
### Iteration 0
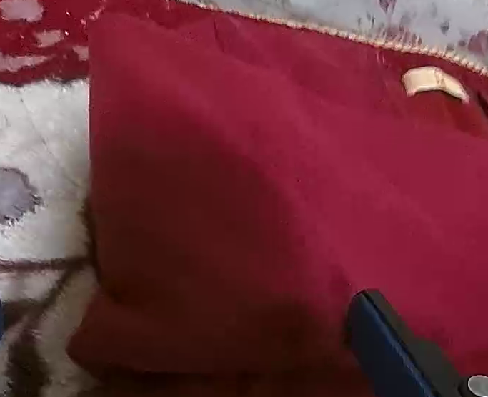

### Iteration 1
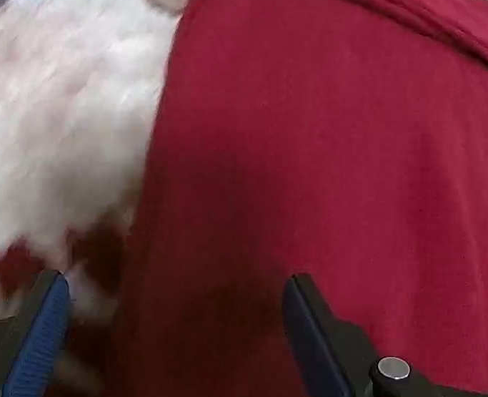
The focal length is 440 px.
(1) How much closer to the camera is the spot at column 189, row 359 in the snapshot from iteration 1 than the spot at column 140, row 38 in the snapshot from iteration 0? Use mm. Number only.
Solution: 52
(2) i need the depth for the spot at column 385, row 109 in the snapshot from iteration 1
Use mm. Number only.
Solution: 199
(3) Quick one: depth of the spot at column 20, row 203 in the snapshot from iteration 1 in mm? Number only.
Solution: 128
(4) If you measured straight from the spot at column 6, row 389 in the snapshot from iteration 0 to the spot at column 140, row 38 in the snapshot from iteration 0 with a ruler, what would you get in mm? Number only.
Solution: 141
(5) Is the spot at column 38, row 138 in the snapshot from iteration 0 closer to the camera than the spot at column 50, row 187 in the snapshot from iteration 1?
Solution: No.
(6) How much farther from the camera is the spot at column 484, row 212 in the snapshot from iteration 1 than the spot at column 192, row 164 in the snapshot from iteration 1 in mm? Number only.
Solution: 52
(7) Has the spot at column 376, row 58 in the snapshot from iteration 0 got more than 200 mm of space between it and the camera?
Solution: Yes.
